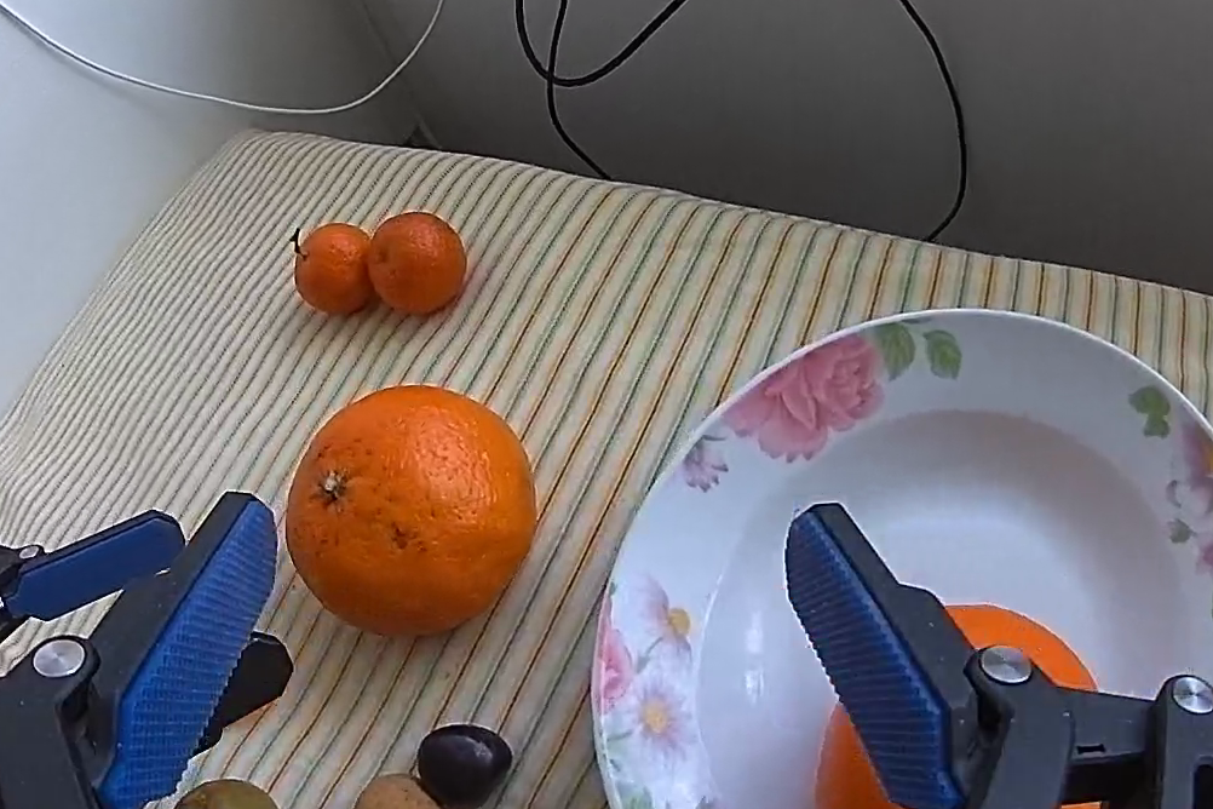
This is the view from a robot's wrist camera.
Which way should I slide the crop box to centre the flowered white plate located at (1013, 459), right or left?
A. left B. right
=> B
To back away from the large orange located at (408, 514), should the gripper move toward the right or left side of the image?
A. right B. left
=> A
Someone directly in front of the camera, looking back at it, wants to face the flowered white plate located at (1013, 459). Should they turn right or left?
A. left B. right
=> A
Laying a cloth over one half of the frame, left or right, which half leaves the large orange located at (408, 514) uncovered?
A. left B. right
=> B
